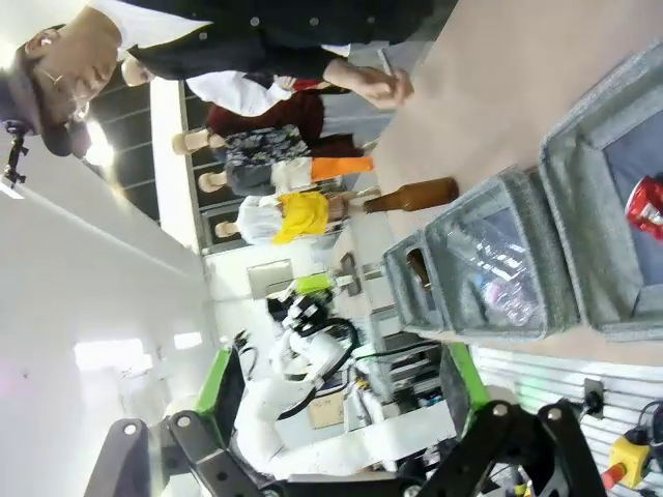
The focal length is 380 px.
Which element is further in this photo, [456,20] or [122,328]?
[122,328]

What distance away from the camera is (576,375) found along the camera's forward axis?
618 mm

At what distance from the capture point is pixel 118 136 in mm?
5437

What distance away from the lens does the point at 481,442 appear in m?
0.083

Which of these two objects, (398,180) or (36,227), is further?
(36,227)

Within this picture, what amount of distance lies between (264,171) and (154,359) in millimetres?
2035

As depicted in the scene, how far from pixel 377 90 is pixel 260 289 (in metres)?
5.098

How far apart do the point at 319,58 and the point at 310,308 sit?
0.654 metres

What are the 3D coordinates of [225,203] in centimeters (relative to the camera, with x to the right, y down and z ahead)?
(-177.1, -87.7, 601.7)

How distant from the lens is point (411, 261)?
0.904 metres

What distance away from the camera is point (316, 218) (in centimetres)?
358.7

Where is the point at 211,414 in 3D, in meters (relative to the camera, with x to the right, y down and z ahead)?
(-0.036, 0.048, 0.102)

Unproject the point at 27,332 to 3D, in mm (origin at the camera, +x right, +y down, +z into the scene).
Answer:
(-1677, 422, 1543)

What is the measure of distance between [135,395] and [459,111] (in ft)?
9.914

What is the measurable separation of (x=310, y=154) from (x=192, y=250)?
13.045 feet

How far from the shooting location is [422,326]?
0.907m

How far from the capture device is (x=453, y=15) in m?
0.537

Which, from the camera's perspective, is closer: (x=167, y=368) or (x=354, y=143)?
(x=354, y=143)

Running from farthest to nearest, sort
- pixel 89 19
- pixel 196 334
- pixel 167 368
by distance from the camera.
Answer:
1. pixel 196 334
2. pixel 167 368
3. pixel 89 19

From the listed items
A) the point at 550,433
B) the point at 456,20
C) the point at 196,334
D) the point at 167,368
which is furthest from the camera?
the point at 196,334

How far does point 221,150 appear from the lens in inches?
77.47

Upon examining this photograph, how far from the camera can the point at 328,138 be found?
2153 millimetres

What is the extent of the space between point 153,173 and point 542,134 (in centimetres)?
634.2
